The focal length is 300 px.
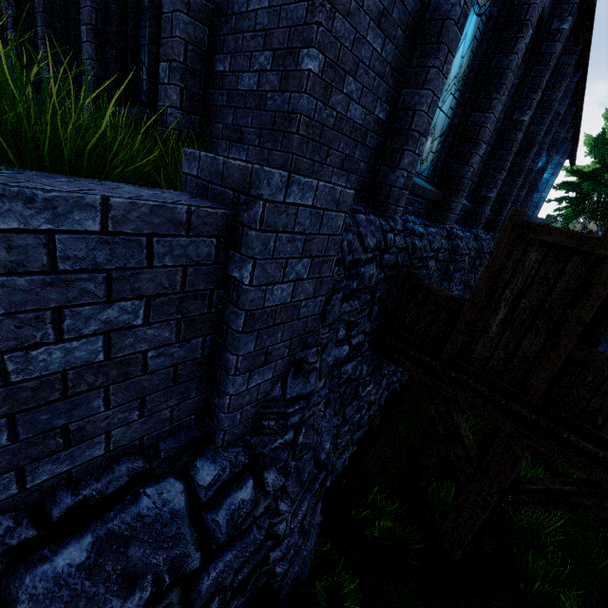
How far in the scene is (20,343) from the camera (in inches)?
56.5

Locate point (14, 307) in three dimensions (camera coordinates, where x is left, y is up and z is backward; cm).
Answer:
(130, -1, -136)

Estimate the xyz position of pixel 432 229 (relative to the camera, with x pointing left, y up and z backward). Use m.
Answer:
(-2.60, 1.50, -6.13)

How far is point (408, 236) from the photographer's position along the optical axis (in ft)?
17.7

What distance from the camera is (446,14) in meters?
3.69

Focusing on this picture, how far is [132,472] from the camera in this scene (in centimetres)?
214

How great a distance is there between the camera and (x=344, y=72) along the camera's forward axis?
332 cm

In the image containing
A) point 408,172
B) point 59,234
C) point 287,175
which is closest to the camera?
point 59,234

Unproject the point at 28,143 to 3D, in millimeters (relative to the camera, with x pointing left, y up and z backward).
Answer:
(1493, 869, -1650)

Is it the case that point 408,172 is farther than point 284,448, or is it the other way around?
point 408,172

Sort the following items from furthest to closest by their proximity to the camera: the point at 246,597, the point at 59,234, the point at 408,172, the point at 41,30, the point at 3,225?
the point at 41,30, the point at 408,172, the point at 246,597, the point at 59,234, the point at 3,225

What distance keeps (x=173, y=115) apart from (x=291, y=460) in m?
4.34

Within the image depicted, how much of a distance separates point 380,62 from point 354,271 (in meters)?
2.53

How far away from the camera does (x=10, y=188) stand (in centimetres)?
120

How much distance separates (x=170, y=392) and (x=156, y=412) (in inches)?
6.7

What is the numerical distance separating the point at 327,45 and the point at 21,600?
15.3ft

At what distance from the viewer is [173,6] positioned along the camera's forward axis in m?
3.53

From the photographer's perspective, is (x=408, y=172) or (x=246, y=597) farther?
(x=408, y=172)

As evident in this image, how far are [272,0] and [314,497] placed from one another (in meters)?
5.58

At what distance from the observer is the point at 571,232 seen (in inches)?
130

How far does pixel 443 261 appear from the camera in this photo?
7164 millimetres

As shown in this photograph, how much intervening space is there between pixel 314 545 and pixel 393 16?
23.1 feet

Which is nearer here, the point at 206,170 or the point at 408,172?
the point at 206,170
